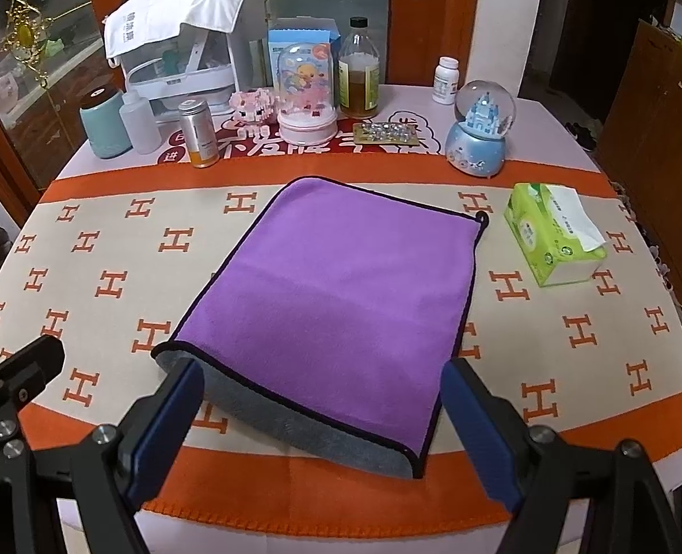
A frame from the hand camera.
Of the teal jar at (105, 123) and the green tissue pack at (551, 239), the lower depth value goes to the green tissue pack.
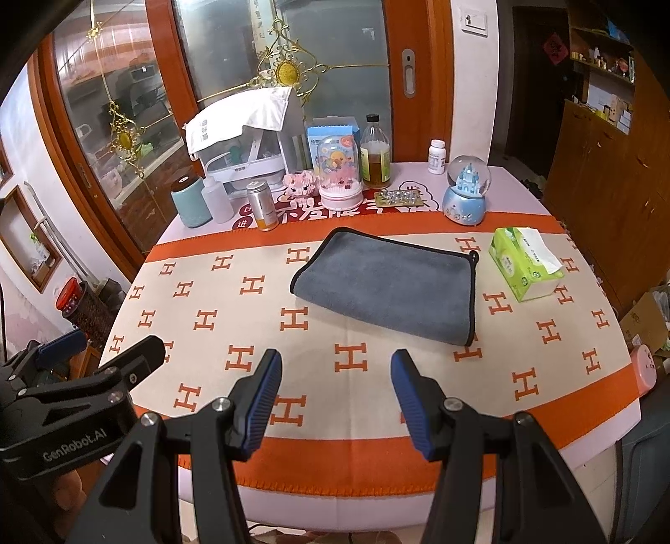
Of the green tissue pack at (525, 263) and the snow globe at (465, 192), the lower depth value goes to the green tissue pack.
